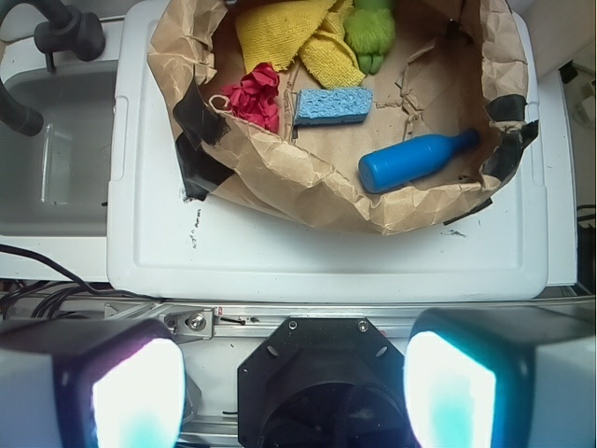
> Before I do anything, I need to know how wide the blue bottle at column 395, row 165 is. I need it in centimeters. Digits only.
3.4
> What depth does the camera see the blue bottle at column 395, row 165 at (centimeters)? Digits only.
25.8
